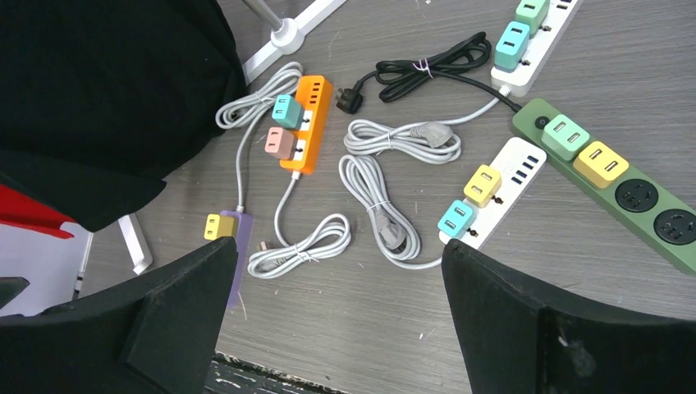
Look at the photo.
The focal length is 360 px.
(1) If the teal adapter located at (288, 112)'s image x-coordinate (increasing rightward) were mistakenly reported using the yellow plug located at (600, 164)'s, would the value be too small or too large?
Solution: Too large.
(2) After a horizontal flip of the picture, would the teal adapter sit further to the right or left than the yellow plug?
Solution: Right.
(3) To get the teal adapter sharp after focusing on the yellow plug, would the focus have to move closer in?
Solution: No.
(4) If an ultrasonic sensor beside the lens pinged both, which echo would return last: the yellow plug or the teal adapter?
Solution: The teal adapter.
